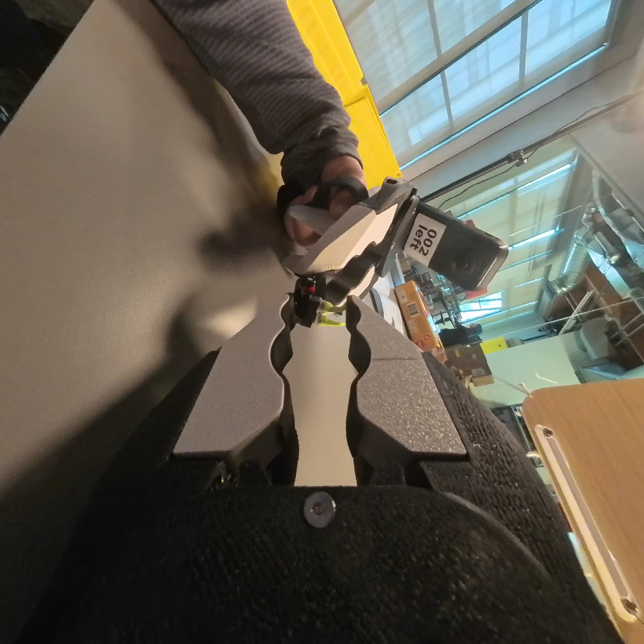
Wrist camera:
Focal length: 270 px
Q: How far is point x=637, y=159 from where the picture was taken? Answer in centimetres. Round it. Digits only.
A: 239
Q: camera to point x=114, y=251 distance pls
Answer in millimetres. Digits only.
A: 113
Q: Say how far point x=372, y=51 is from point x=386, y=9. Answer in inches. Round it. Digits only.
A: 10
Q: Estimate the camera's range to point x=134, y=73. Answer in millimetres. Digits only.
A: 156
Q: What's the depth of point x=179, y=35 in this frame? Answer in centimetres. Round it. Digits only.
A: 21
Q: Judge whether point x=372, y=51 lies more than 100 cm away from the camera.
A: yes
